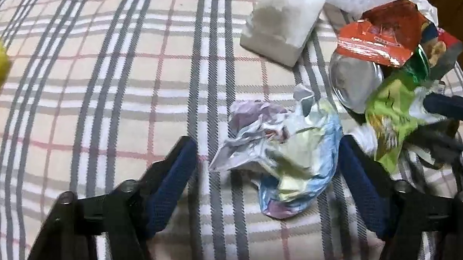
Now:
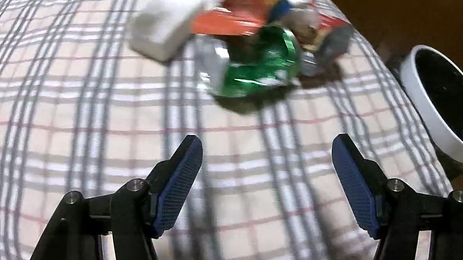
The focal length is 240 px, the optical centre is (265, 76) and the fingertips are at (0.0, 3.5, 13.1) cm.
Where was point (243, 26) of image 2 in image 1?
[400, 50]
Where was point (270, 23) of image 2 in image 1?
[417, 46]
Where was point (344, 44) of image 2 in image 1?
[452, 61]
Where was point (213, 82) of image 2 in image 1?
[353, 96]
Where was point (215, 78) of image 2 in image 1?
[358, 93]
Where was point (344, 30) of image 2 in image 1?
[455, 49]
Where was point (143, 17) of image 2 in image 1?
[265, 11]
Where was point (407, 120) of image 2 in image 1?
out of view
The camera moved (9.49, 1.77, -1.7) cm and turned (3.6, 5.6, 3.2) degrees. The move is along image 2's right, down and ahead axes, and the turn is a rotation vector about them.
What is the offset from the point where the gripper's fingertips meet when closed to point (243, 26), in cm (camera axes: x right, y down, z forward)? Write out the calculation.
Match in image 1: (400, 50)
Lens distortion: too large to triangulate
Depth ~ 18.2 cm
Right of the camera = (x - centre x) * depth / focal length = (243 - 265) * 18.2 / 240 = -1.7 cm
Down from the camera = (y - centre y) * depth / focal length = (26 - 76) * 18.2 / 240 = -3.8 cm
Offset = (right, down, depth) - fingertips = (-1.7, -3.8, 18.2) - (0.0, 3.5, 13.1) = (-1.7, -7.3, 5.1) cm
Between the fingers? no
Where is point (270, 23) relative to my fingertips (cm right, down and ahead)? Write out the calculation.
Match in image 1: (417, 46)
Lens distortion: too large to triangulate
Depth ~ 18.8 cm
Right of the camera = (x - centre x) * depth / focal length = (270 - 265) * 18.8 / 240 = 0.4 cm
Down from the camera = (y - centre y) * depth / focal length = (23 - 76) * 18.8 / 240 = -4.2 cm
Offset = (right, down, depth) - fingertips = (0.4, -4.2, 18.8) - (0.0, 3.5, 13.1) = (0.4, -7.7, 5.7) cm
Between the fingers? no
